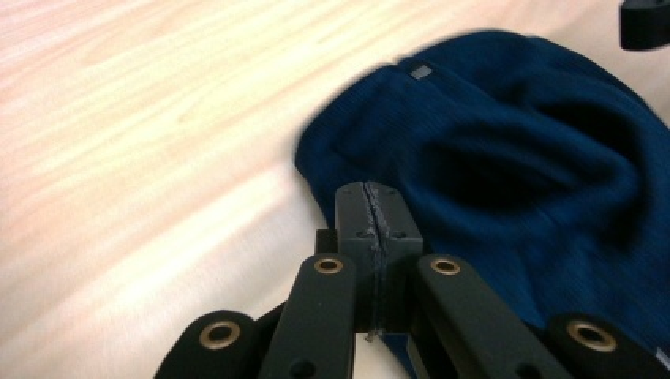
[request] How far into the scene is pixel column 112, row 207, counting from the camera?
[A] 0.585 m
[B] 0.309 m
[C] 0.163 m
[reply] [C]
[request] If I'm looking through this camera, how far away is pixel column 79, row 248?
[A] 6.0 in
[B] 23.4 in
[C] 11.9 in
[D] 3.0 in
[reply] [A]
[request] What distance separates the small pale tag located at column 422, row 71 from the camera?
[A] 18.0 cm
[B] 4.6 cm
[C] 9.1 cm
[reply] [A]
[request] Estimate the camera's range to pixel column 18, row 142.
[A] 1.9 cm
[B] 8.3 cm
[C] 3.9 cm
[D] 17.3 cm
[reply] [D]
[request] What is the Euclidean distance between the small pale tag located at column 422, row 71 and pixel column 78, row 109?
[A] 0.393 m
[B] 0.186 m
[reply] [B]
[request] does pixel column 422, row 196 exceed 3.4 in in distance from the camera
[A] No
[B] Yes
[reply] [B]
